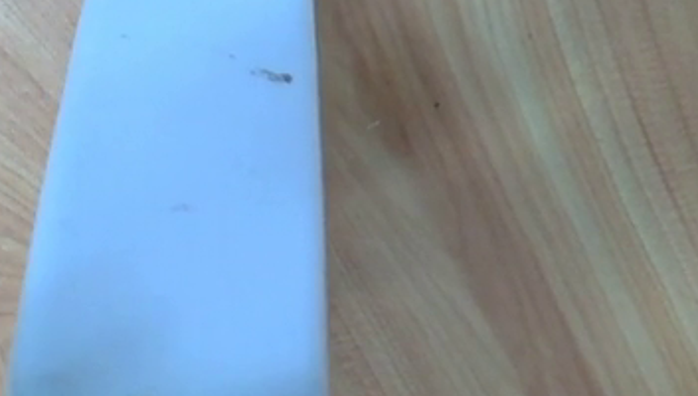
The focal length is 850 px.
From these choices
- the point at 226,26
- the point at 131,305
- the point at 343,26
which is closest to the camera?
the point at 131,305

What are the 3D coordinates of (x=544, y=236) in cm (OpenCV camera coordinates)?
(3.7, 0.8, 17.5)

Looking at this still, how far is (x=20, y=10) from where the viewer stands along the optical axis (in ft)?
0.504

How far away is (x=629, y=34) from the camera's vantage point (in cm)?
17.1

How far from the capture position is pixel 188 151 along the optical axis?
8.7cm

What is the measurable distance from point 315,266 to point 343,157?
86 mm

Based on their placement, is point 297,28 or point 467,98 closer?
point 297,28

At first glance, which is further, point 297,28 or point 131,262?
point 297,28

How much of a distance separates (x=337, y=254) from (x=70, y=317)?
0.325 ft

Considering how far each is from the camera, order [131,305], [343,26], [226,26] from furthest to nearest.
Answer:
1. [343,26]
2. [226,26]
3. [131,305]

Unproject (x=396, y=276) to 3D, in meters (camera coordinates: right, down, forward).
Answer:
(0.009, 0.016, 0.173)

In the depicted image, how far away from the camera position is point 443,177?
0.559 ft

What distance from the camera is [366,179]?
0.552 ft

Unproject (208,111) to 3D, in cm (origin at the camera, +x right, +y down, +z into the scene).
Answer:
(-1.5, -0.9, 9.1)

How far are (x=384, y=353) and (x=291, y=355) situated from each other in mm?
102

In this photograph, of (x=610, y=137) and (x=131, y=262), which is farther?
(x=610, y=137)

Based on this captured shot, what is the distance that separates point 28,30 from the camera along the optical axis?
15.4 cm

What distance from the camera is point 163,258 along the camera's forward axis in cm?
7.9

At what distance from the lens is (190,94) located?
0.302ft

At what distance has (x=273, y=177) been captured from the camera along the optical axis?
87 millimetres

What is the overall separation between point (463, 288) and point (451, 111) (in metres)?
0.035
